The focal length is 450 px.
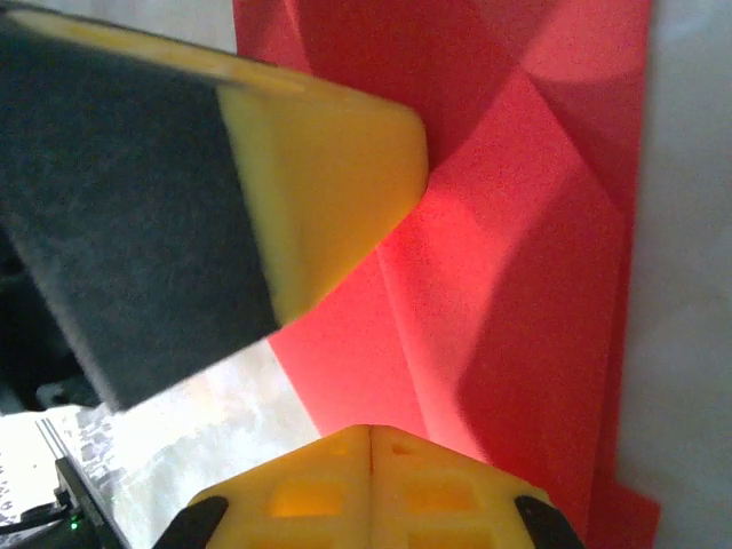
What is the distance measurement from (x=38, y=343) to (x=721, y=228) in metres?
0.11

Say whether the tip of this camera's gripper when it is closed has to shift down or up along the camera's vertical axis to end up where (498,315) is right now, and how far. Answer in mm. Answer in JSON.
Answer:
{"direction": "up", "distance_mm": 29}

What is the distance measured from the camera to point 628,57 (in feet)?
0.20

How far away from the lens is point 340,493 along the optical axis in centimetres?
6.6

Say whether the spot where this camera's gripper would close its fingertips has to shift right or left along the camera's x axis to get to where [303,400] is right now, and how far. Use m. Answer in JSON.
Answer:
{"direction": "left", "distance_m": 0.019}

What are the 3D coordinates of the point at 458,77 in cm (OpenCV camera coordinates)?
(1.6, -3.6, 7.9)

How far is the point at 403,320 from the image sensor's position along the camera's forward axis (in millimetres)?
99

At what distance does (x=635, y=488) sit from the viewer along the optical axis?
0.07 metres

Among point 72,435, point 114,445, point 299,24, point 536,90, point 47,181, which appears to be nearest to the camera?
point 47,181

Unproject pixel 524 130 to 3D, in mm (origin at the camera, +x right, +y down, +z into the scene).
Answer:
(26, -24, 73)

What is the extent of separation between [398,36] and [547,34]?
2.9cm

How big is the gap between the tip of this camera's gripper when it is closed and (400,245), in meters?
0.04

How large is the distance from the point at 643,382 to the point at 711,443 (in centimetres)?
1.1

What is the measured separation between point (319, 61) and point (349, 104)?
0.139 feet

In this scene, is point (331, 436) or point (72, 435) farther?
point (72, 435)

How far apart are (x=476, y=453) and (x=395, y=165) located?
0.199ft

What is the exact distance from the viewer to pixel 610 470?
0.244 feet

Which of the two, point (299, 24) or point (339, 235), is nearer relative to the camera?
point (339, 235)

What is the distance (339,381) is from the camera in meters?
0.12

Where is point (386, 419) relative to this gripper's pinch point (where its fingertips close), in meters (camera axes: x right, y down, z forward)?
(0.004, -0.001, 0.017)

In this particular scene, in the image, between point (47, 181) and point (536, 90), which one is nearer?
point (47, 181)

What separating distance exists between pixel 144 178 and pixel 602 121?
6.3cm

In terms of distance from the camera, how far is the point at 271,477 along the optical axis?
7.0cm

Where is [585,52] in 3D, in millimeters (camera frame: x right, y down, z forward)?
(32, -33, 64)

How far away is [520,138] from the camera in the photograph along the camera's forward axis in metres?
0.07

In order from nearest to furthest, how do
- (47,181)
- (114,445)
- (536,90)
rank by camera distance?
(47,181)
(536,90)
(114,445)

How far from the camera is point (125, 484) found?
0.30 metres
